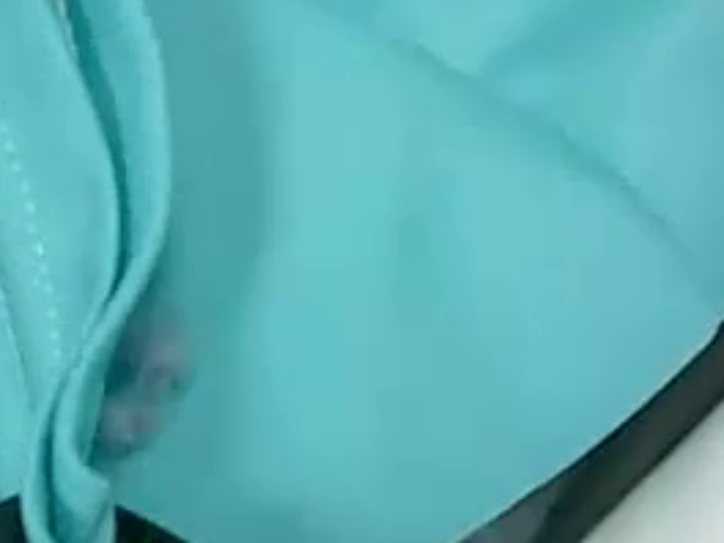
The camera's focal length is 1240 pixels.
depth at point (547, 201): 7.3 inches
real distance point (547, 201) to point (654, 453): 2.1 inches
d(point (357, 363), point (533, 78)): 1.9 inches
